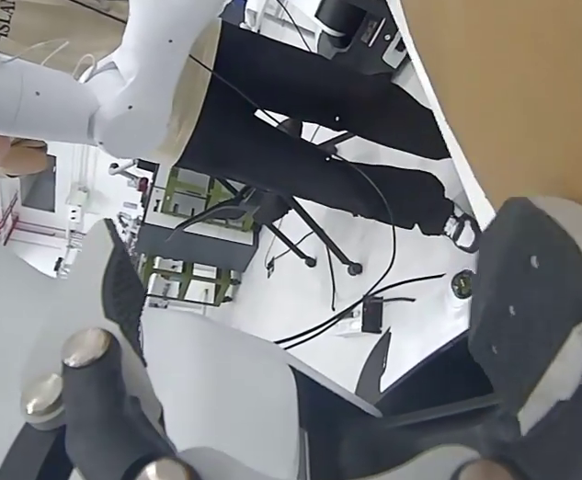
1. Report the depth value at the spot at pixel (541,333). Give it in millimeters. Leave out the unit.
81
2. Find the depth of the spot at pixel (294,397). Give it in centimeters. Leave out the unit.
47.8
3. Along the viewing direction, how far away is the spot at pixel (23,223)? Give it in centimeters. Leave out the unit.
466.8
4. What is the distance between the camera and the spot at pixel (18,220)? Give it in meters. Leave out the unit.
4.673
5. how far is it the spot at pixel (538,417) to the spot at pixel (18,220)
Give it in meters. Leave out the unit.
5.332
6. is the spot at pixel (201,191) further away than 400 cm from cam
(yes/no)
no
